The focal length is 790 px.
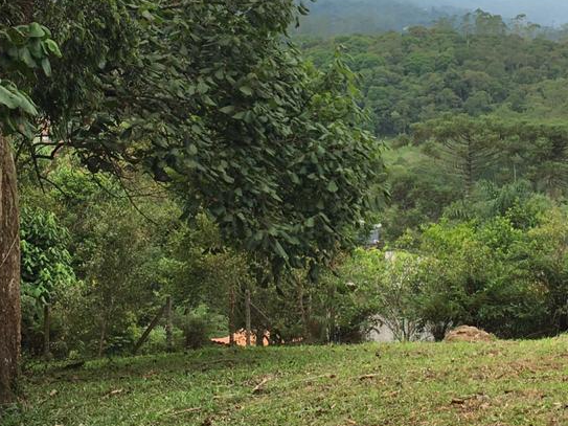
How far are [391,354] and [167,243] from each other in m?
5.37

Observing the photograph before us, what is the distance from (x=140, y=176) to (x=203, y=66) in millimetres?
5030

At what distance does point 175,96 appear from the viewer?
734 cm

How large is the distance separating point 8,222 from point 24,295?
463cm

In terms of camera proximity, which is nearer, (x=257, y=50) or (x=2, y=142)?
(x=2, y=142)

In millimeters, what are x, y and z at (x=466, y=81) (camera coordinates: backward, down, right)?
(-58607, -10104, 13980)

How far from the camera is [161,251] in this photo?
13949 mm

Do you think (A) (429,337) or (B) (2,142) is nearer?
(B) (2,142)

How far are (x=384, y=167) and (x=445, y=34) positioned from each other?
61697 mm

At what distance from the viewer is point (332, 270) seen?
911 cm

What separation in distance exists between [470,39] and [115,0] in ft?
208

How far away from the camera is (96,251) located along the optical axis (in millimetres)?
12768

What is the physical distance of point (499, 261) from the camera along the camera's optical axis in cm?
1426

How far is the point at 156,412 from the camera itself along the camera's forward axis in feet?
20.8

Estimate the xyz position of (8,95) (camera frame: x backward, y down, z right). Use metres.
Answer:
(-2.81, -0.41, -0.94)

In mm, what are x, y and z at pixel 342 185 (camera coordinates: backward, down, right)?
(-8220, -297, 621)

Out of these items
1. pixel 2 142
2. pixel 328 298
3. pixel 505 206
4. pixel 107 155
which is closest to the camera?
pixel 2 142

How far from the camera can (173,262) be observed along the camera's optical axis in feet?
44.6

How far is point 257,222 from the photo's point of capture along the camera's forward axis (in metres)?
7.55

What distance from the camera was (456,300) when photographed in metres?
14.2

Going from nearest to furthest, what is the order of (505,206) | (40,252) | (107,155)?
(107,155) → (40,252) → (505,206)

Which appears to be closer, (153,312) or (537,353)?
(537,353)

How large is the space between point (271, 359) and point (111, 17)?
477 cm
